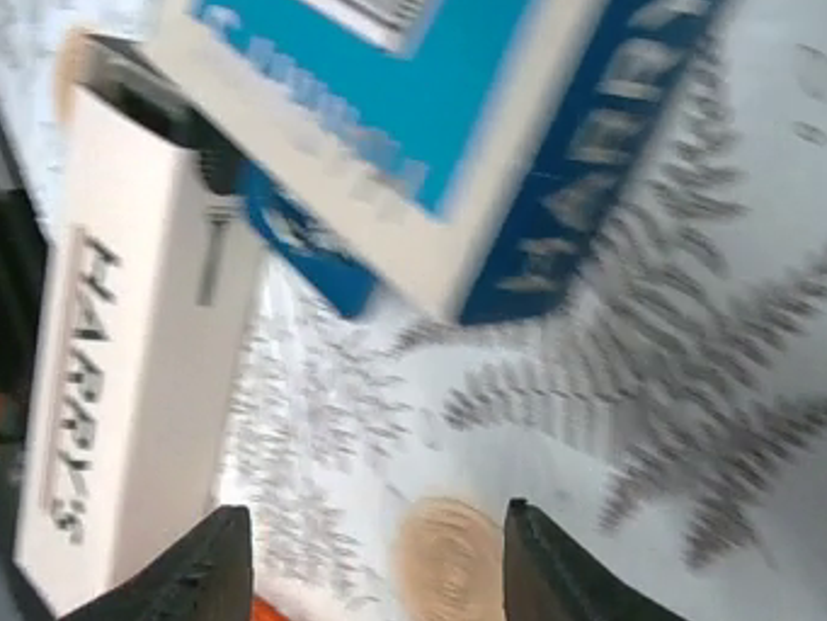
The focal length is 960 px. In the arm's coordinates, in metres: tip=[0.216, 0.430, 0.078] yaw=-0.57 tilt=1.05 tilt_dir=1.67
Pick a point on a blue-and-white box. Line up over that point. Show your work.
Blue-and-white box: pixel (437, 15)
Where the gripper would land: (597, 476)
Error right in the image ≈ -0.008 m
Error up in the image ≈ 0.083 m
Image right, in the arm's axes = (cos(yaw), sin(yaw)) = (cos(-0.57), sin(-0.57)) = (0.842, -0.540)
Image up, in the arm's axes = (-sin(yaw), cos(yaw)) = (0.540, 0.842)
Move = error right × image right + error up × image up = -0.008 × (0.842, -0.540) + 0.083 × (0.540, 0.842) = (0.038, 0.074) m
Target = tip + move = (0.216, 0.430) + (0.038, 0.074) = (0.254, 0.504) m
Distance to move = √(0.038² + 0.074²) = 0.083 m
Already lined up (within 0.02 m)? 0.083 ≥ 0.02, so no
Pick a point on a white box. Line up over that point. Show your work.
White box: pixel (156, 258)
Where the gripper would land: (597, 476)
Error right in the image ≈ -0.105 m
Error up in the image ≈ 0.045 m
Image right, in the arm's axes = (cos(yaw), sin(yaw)) = (cos(-0.57), sin(-0.57)) = (0.842, -0.540)
Image up, in the arm's axes = (-sin(yaw), cos(yaw)) = (0.540, 0.842)
Move = error right × image right + error up × image up = -0.105 × (0.842, -0.540) + 0.045 × (0.540, 0.842) = (-0.064, 0.095) m
Target = tip + move = (0.216, 0.430) + (-0.064, 0.095) = (0.152, 0.525) m
Distance to move = √((-0.064)² + 0.095²) = 0.115 m
Already lined up (within 0.02 m)? 0.115 ≥ 0.02, so no
